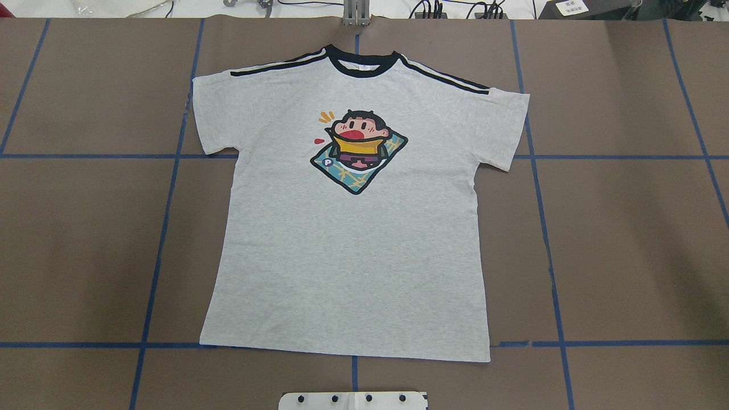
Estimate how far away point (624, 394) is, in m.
0.73
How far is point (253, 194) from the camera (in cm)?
86.1
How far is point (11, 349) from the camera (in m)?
0.74
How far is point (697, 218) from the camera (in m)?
0.86
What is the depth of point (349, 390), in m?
0.71
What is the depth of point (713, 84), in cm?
98.2
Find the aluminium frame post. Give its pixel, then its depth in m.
(356, 12), 0.993 m
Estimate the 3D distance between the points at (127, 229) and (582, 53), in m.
1.15
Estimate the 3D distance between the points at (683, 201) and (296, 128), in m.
0.88
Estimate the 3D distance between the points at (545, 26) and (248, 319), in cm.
101.0
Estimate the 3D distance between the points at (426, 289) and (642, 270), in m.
0.45
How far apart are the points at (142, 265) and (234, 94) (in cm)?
43.3
